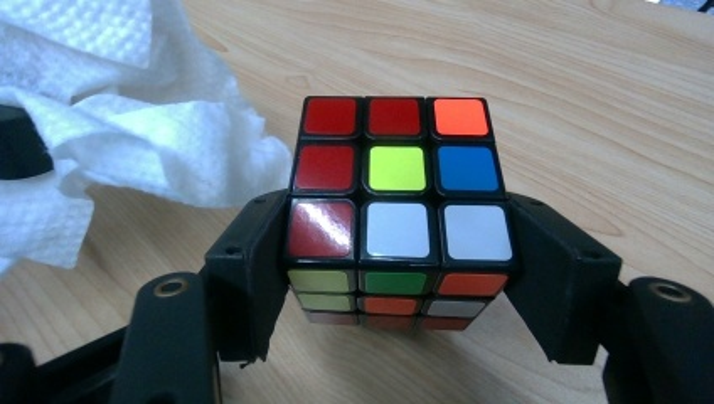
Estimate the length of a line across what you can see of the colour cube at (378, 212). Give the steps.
True span ≈ 4.7 cm
Endpoints: (290, 212), (508, 214)
Span in pixels = sqrt((508 - 290)^2 + (214 - 212)^2) = 218 px
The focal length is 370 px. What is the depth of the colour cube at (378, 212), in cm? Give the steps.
Depth = focal length * true span / span in pixels = 370 * 4.7 / 218 = 8.0 cm
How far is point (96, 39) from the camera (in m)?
0.113
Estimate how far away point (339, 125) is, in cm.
9.2
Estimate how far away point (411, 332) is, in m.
0.149
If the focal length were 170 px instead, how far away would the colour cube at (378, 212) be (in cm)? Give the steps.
Depth = focal length * true span / span in pixels = 170 * 4.7 / 218 = 3.7 cm
